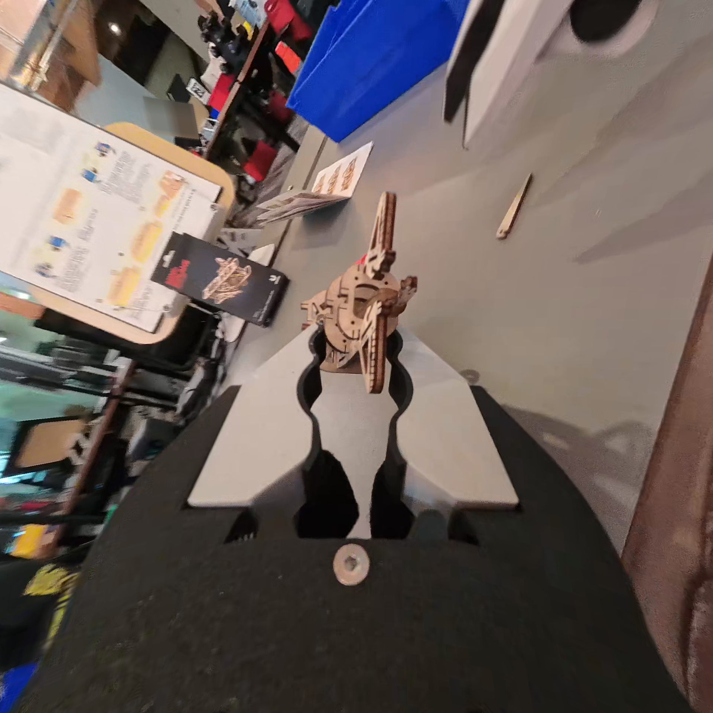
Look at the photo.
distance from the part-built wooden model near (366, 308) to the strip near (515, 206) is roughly 184 mm
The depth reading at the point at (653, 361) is 139 mm.
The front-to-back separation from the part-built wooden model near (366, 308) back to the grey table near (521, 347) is 78 mm.
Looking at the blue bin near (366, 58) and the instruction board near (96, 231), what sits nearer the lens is the blue bin.
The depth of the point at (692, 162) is 154 mm.
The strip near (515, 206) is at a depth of 219 mm.
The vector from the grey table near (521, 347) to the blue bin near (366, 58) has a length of 445 mm.
